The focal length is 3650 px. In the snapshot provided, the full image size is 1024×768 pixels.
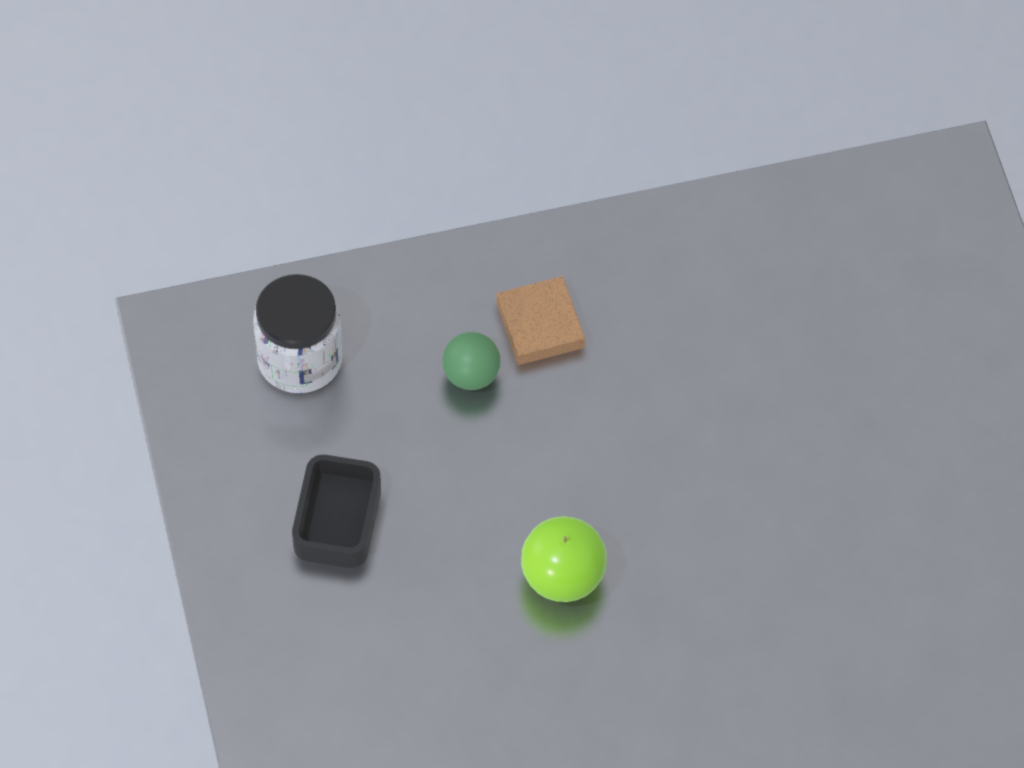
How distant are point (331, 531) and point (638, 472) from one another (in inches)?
11.88

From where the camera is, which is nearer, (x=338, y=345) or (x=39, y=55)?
(x=338, y=345)

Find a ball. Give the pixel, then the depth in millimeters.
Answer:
(471, 360), 3519 millimeters

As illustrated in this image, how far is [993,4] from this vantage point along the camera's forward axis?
15.824 feet

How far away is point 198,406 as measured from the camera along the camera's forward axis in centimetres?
355.2

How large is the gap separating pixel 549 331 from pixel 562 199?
1.11 meters

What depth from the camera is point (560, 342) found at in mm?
3567

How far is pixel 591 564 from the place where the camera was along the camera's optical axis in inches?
134.07

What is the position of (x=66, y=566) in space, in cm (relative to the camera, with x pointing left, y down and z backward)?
(53.9, 22.1, -441.4)

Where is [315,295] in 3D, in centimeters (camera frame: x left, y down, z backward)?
(18.8, -8.5, -349.8)

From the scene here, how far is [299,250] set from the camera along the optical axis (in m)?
4.63

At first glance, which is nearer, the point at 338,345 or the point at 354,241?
the point at 338,345

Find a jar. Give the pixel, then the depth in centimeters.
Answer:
[297,333], 347.7 centimeters

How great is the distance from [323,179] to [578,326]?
1166 millimetres

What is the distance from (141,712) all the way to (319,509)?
0.91 metres

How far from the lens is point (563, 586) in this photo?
11.167 feet

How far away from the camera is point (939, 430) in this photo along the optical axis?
11.639 ft

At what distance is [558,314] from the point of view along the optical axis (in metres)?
3.58
